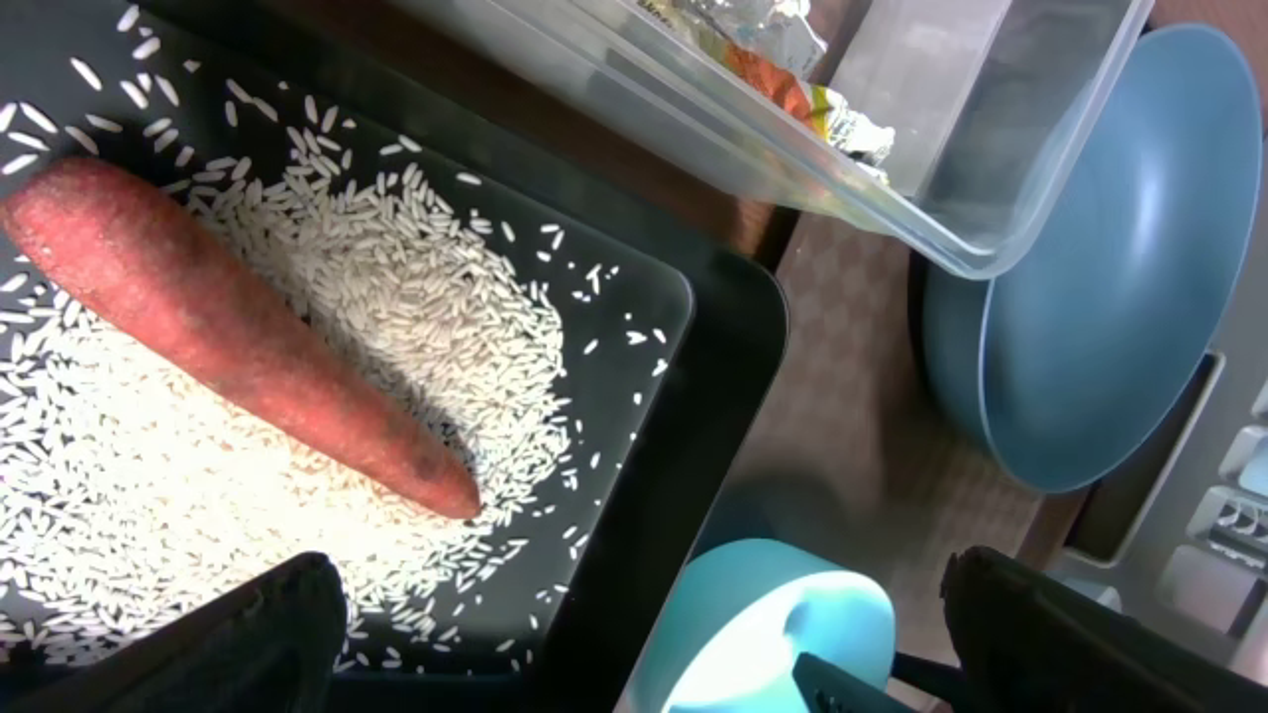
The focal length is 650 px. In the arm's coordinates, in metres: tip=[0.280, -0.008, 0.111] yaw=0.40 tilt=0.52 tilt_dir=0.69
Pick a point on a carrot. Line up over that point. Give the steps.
Carrot: pixel (236, 325)
Going straight down, the gripper lands at: (447, 363)
Error right in the picture ≈ -0.050 m
Error up in the picture ≈ 0.023 m
Picture right, in the arm's axes = (cos(yaw), sin(yaw)) = (cos(0.40), sin(0.40)) = (0.921, 0.389)
Picture up, in the arm's axes = (-sin(yaw), cos(yaw)) = (-0.389, 0.921)
Move = error right × picture right + error up × picture up = -0.050 × (0.921, 0.389) + 0.023 × (-0.389, 0.921) = (-0.055, 0.002) m
New position = tip + move = (0.280, -0.008) + (-0.055, 0.002) = (0.225, -0.006) m
Distance to move = √((-0.055)² + 0.002²) = 0.055 m
Already lined up (within 0.02 m)? 0.055 ≥ 0.02, so no
